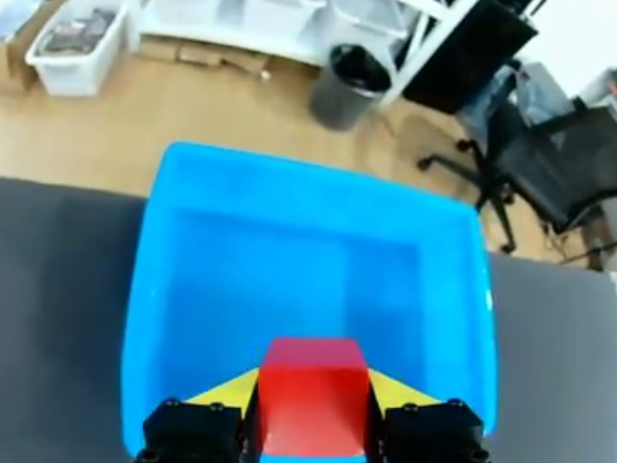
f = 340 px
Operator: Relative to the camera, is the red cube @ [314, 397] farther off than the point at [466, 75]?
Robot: No.
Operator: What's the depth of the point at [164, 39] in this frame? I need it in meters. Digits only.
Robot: 1.121
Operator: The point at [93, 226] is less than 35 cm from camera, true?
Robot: Yes.
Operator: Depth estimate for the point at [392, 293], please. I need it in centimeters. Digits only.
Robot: 27.4
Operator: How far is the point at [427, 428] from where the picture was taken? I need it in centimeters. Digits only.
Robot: 7.9
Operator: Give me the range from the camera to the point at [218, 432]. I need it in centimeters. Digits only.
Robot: 7.6
